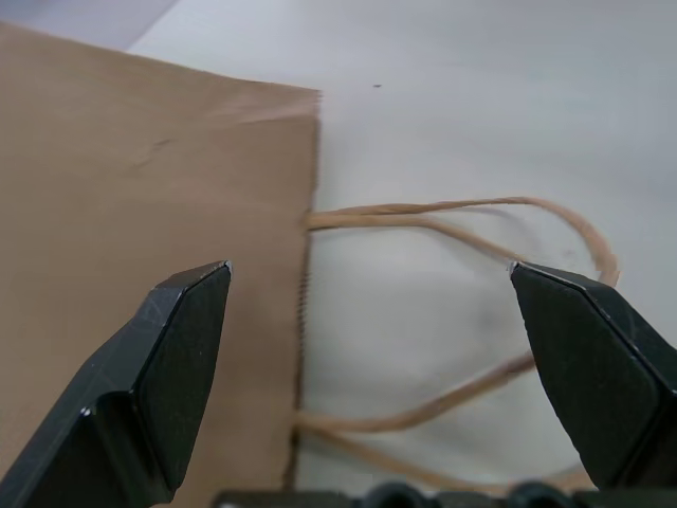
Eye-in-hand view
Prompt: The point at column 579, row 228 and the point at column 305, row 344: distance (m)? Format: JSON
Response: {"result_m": 0.095}

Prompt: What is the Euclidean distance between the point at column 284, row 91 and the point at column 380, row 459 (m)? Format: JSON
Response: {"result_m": 0.143}

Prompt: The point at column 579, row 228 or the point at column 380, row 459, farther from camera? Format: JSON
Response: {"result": "point at column 579, row 228"}

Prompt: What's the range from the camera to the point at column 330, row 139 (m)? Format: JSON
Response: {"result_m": 0.177}

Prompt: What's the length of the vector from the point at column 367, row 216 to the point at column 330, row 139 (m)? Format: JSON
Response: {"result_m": 0.046}

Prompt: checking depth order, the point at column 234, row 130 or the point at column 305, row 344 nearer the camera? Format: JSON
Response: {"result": "point at column 305, row 344"}

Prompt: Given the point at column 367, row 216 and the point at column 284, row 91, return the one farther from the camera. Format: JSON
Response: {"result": "point at column 284, row 91"}

